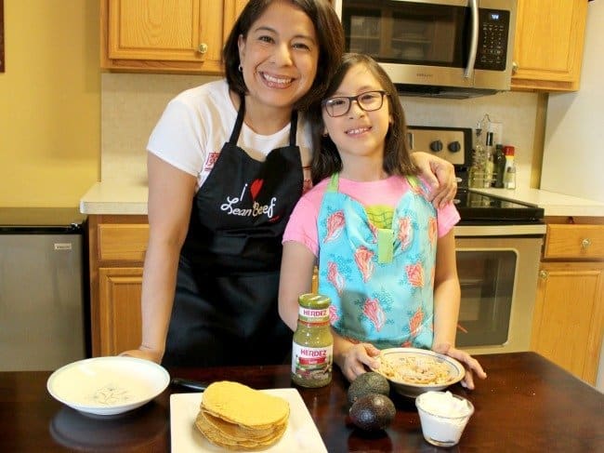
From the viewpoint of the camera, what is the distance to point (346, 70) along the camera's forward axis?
130 centimetres

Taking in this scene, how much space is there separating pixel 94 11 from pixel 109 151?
0.59 metres

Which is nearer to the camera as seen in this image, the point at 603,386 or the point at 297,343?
the point at 297,343

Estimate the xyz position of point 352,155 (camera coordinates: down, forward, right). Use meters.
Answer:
(-0.15, 1.31, 0.11)

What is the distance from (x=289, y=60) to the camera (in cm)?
125

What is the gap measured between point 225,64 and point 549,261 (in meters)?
1.73

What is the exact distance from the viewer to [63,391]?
91cm

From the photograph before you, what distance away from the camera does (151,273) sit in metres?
1.25

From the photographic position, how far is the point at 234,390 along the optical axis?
2.80 feet

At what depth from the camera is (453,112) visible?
2.99 meters

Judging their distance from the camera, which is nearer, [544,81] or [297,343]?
[297,343]

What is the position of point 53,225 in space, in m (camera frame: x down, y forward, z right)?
(0.00, 2.20, -0.90)

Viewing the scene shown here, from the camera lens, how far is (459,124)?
300 cm

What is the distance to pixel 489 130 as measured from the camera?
3.03m

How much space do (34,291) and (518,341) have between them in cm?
192

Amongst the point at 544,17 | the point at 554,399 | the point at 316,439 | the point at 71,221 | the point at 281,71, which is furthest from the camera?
the point at 544,17

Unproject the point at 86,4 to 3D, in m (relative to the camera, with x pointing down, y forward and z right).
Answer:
(-0.94, 2.58, -0.91)

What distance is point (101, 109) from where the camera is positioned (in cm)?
267

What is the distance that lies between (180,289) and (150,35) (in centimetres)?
131

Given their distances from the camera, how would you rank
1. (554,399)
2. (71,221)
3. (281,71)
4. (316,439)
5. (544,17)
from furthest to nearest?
(544,17), (71,221), (281,71), (554,399), (316,439)

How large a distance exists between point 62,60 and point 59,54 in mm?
29

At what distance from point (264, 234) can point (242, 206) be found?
3.4 inches

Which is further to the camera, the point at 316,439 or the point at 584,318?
the point at 584,318
